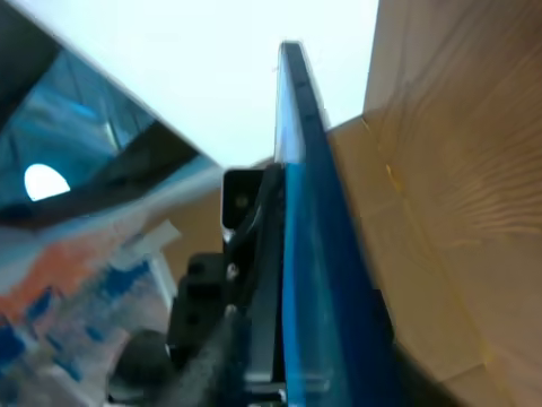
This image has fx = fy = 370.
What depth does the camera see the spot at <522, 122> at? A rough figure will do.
Looks like 32 cm.
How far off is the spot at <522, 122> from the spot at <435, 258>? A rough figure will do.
Roughly 55 cm.
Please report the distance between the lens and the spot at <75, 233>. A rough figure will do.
Estimated at 94 cm.
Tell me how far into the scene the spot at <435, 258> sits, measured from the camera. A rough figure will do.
Depth: 81 cm.
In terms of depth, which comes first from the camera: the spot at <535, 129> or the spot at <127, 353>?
Pretty sure it's the spot at <127, 353>.
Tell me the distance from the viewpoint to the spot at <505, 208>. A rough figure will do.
I'd estimate 41 cm.
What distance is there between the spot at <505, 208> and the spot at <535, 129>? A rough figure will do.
That's roughly 14 cm.
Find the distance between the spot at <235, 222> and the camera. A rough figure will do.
The depth is 21 cm.
